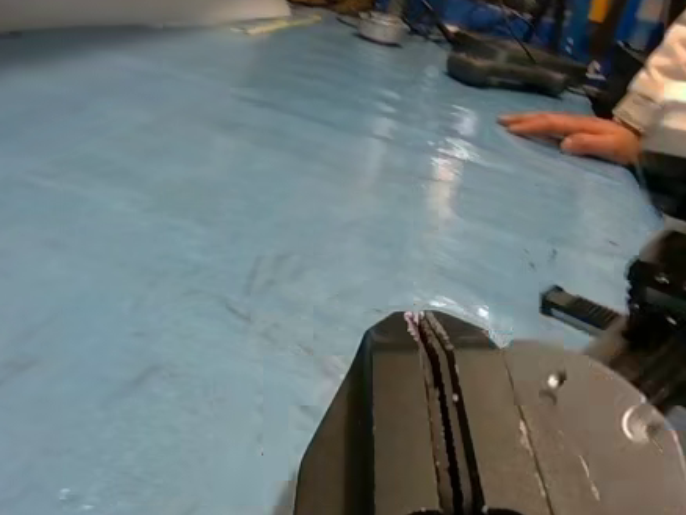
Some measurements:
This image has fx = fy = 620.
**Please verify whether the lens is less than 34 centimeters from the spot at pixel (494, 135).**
no

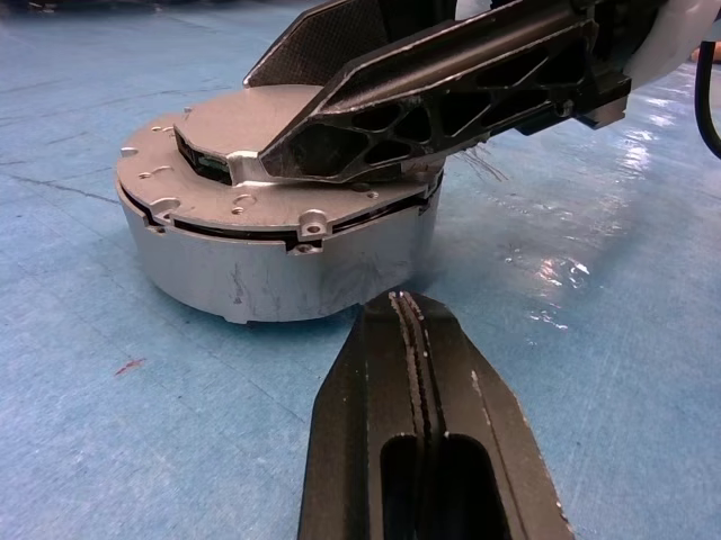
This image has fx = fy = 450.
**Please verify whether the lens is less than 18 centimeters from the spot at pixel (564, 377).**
yes

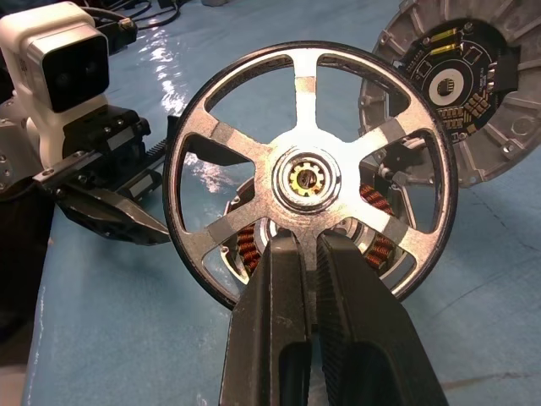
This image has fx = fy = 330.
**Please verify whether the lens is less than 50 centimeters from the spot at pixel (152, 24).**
no

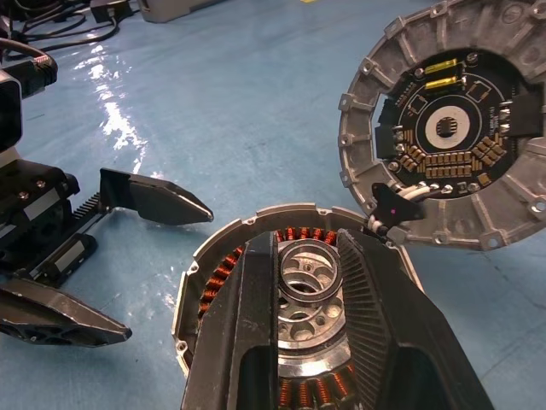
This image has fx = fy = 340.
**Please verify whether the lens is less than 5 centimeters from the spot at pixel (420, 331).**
no

